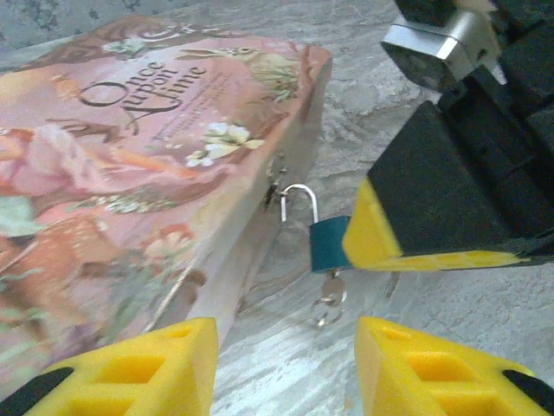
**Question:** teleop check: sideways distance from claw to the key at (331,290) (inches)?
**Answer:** 0.9 in right, roughly.

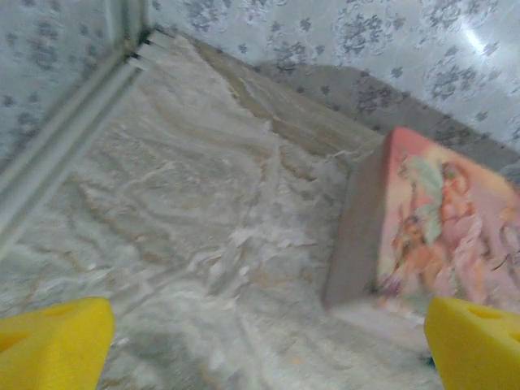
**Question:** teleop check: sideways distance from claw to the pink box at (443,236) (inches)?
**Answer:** 5.7 in right, roughly.

